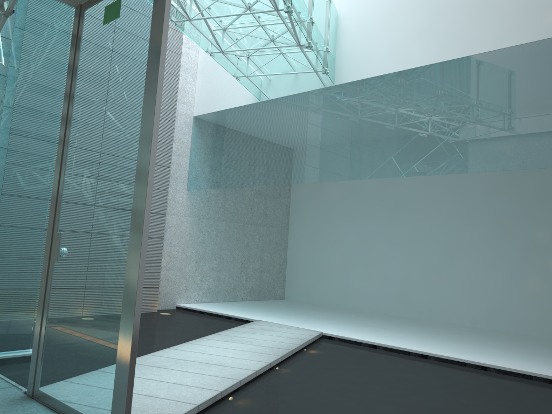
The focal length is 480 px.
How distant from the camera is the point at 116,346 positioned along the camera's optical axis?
193 centimetres

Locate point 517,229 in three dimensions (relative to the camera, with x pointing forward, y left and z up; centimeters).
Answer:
(596, -301, -49)

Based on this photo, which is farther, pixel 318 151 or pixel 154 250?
pixel 154 250

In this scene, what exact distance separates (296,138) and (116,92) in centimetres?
346

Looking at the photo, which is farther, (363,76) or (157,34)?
(363,76)

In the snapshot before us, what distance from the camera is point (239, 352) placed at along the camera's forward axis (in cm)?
368

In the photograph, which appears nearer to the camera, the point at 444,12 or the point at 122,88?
the point at 122,88

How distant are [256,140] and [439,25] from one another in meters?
2.48

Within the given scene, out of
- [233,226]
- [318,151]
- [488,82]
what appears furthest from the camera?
[233,226]

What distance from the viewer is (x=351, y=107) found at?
16.7ft

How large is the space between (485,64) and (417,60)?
66 centimetres

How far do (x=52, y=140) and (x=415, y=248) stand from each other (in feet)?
17.7

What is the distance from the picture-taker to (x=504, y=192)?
612cm

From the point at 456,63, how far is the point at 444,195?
2658 millimetres

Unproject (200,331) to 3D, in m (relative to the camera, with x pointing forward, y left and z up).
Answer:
(4.83, 0.77, -1.43)

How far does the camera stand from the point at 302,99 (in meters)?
5.55

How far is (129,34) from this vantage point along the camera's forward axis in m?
2.21

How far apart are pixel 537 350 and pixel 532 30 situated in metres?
2.99

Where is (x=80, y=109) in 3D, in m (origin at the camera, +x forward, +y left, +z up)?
(2.43, 1.00, 0.41)

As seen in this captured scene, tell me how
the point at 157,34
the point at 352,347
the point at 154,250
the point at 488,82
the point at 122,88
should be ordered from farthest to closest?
the point at 154,250, the point at 352,347, the point at 488,82, the point at 122,88, the point at 157,34

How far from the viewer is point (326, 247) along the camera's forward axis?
781 centimetres

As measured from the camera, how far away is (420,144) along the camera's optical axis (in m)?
4.51

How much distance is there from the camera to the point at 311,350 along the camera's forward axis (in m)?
4.23
